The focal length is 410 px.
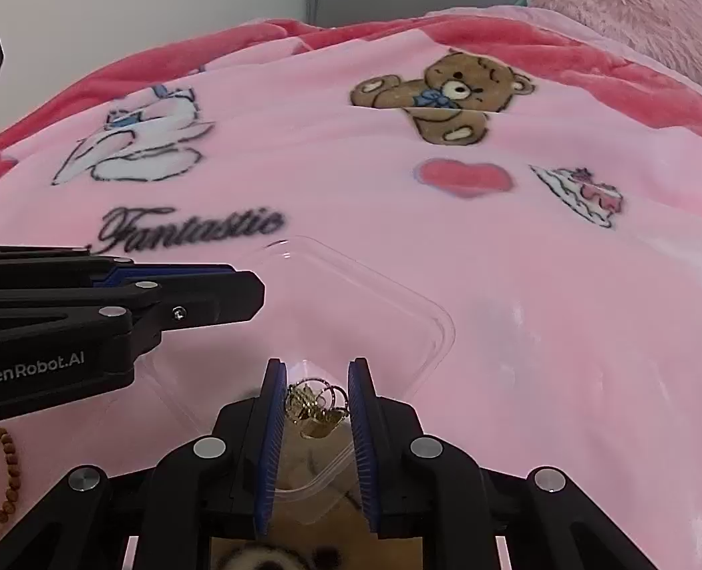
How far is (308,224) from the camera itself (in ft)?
0.961

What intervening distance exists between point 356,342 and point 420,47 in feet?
1.468

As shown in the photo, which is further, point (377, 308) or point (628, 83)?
point (628, 83)

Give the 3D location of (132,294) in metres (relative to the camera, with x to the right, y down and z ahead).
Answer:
(-0.057, 0.003, 0.097)

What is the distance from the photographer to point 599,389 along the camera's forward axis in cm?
19.1

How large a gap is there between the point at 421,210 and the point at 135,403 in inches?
9.14

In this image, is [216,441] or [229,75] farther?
[229,75]

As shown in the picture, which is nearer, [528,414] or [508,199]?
[528,414]

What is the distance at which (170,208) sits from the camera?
1.011ft

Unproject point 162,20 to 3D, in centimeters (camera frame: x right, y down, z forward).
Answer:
(-41.1, -59.7, 71.2)

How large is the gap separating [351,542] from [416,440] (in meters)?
0.103

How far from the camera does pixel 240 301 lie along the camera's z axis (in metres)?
0.143

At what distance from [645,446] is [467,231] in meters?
0.186

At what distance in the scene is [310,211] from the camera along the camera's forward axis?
302 millimetres

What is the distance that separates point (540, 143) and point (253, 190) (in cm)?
29.0

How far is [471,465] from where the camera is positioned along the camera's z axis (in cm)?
7.5

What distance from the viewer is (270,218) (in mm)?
297

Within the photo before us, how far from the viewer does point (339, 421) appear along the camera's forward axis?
0.191 meters

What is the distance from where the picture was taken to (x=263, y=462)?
76 mm

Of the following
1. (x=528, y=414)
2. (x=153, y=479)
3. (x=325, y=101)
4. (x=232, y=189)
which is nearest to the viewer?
(x=153, y=479)

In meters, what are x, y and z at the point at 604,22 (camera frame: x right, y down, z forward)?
(0.410, -0.399, 0.451)

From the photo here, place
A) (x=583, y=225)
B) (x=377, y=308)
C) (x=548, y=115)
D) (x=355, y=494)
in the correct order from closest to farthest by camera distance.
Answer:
1. (x=355, y=494)
2. (x=377, y=308)
3. (x=583, y=225)
4. (x=548, y=115)

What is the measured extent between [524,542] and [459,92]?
0.495 m
